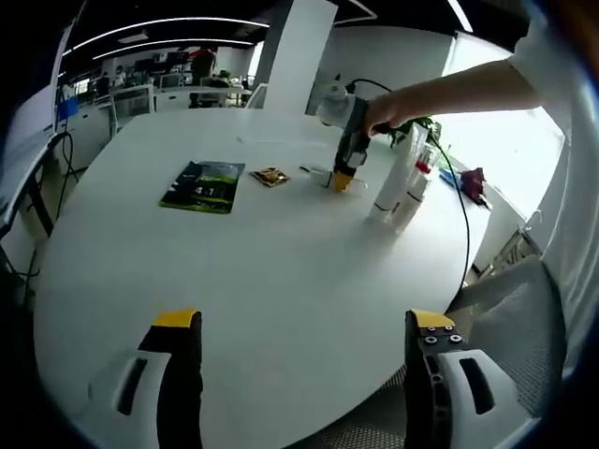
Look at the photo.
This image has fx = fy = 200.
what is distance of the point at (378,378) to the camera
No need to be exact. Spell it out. Fourteen centimetres.
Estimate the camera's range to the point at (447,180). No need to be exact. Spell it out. Ninety-one centimetres.
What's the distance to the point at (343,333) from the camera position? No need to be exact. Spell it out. Seventeen centimetres.
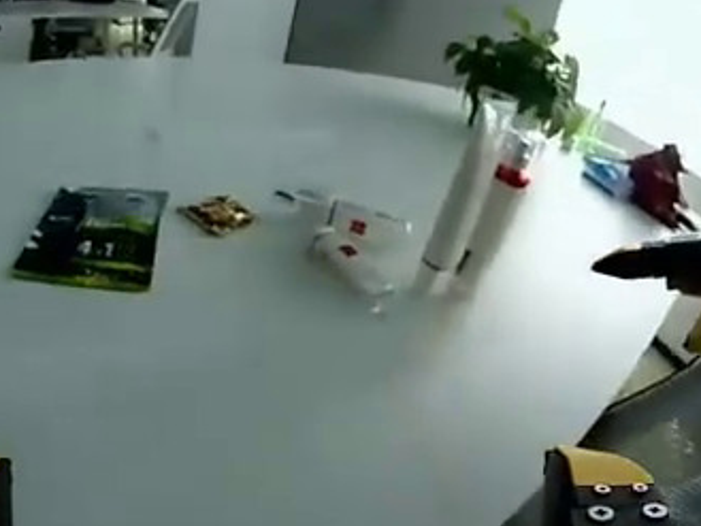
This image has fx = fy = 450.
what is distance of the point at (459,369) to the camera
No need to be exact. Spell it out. Thirty-five centimetres.
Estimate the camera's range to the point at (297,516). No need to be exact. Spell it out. Twenty-one centimetres.
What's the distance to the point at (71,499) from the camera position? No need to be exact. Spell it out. Seventeen centimetres.
